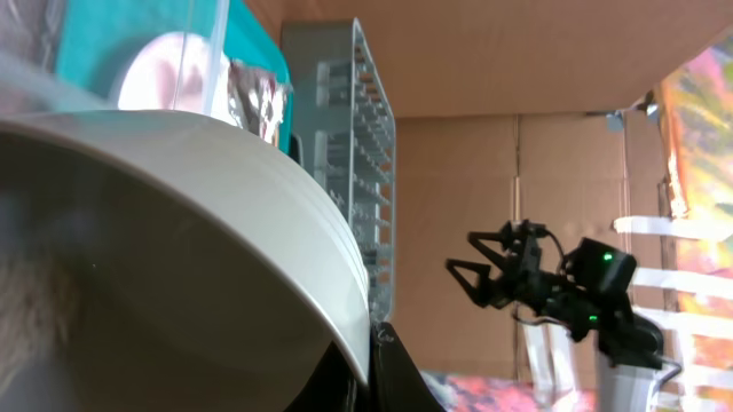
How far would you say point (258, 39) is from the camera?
0.413m

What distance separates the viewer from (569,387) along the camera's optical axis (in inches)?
39.64

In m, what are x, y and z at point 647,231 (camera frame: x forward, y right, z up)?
(1.017, 0.772, -0.068)

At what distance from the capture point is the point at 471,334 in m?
1.071

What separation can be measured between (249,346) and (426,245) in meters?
1.031

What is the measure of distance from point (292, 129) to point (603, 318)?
48.4 cm

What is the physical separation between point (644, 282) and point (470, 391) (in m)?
0.565

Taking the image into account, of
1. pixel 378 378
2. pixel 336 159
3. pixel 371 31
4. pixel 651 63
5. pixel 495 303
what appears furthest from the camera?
pixel 651 63

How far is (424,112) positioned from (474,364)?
2.494 feet

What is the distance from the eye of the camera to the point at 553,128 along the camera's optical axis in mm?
1117

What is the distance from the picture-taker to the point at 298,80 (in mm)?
498

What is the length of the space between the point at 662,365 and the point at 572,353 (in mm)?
613

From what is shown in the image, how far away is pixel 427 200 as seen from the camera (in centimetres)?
116.2

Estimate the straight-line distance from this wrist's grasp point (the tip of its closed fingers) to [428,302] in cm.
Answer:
105.9

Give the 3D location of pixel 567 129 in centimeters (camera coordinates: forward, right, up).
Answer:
(110.8, 59.8, 23.2)

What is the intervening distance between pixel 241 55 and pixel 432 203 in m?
0.847

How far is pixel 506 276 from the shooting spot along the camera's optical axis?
0.480 metres

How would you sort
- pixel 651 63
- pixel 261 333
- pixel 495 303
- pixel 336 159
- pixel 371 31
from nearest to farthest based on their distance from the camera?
pixel 261 333
pixel 336 159
pixel 495 303
pixel 371 31
pixel 651 63

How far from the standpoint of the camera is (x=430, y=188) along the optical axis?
3.828ft

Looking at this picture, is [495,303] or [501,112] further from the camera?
[501,112]

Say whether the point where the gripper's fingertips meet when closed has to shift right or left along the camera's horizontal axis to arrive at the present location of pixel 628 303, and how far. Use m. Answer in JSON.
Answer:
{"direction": "right", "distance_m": 0.350}

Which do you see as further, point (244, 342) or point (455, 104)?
point (455, 104)

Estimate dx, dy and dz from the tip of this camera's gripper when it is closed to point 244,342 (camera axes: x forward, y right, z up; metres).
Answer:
(0.040, -0.044, -0.016)

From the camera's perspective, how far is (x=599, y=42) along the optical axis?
752 millimetres

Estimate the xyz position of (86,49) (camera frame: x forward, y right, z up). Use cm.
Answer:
(21.3, -16.3, 9.1)

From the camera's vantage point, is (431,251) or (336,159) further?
(431,251)

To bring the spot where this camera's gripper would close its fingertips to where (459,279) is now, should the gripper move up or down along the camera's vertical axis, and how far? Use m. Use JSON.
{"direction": "down", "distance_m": 0.077}
